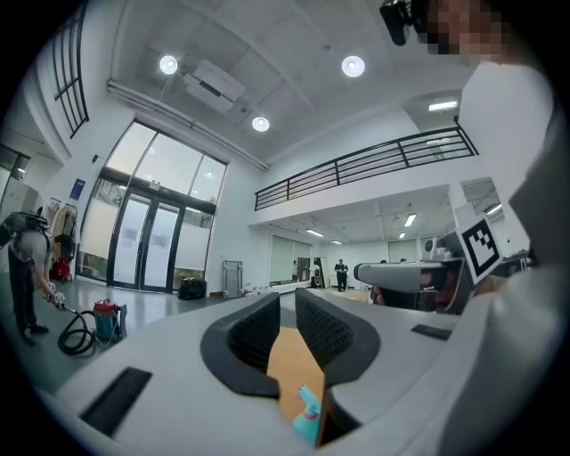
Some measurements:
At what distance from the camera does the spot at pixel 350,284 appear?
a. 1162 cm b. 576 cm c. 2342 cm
b
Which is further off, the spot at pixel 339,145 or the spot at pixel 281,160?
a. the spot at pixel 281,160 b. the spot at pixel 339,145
a
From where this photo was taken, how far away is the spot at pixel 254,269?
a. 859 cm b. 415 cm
b
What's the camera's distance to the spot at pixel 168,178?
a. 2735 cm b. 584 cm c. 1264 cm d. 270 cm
d
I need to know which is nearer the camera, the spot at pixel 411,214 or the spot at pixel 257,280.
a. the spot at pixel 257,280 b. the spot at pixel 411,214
b
